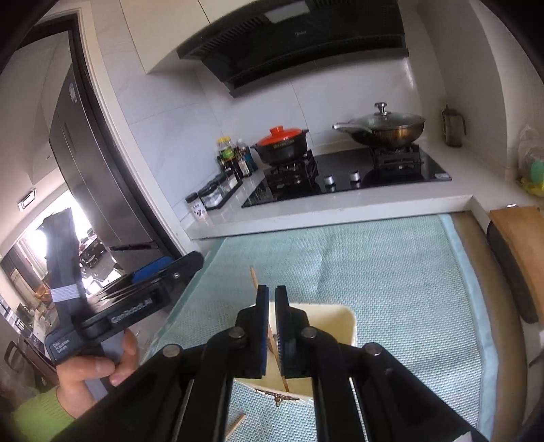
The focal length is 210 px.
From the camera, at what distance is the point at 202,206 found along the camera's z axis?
33.04 inches

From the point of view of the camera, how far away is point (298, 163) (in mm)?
808

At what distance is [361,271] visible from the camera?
433mm

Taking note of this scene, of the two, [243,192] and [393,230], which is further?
[243,192]

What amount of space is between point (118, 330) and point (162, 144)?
2.785ft

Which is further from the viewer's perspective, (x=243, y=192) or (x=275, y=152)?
(x=243, y=192)

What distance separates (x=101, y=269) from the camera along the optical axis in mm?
3414

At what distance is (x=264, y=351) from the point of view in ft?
0.26

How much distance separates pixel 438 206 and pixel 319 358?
1.941 feet

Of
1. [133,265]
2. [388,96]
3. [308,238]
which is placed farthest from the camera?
[133,265]

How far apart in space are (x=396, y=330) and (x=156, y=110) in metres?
1.09

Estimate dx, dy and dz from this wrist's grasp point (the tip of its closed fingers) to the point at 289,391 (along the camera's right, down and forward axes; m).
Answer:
(0.033, 0.222, 0.146)

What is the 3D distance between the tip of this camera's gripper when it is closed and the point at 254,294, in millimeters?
391

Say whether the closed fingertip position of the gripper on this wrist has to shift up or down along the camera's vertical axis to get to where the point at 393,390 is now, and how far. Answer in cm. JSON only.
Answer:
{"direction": "down", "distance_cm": 1.7}

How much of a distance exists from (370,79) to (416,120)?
1.320 feet

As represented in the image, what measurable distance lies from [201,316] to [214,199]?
52.9cm

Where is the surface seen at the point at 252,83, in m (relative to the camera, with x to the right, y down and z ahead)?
(-0.079, -0.729, 0.811)

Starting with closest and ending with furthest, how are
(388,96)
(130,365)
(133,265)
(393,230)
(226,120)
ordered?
(130,365)
(393,230)
(388,96)
(226,120)
(133,265)

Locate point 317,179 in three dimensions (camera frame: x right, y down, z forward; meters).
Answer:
(0.185, -0.215, 0.763)

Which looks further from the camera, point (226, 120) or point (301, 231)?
point (226, 120)

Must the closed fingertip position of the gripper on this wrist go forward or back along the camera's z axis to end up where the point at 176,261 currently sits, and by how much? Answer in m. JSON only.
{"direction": "forward", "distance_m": 0.043}

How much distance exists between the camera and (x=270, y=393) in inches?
8.03

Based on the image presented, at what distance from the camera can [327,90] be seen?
811 mm

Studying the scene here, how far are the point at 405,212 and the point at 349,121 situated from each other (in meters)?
0.64

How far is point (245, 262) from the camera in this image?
0.61 metres

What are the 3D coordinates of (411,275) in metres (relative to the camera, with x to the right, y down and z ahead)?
(0.305, 0.087, 0.366)

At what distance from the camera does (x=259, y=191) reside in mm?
858
